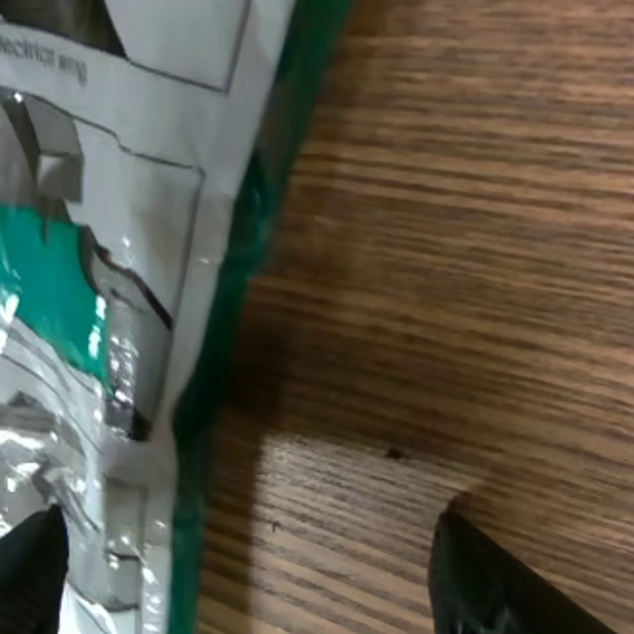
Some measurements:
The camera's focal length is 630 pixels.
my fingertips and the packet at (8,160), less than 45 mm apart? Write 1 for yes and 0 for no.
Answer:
0
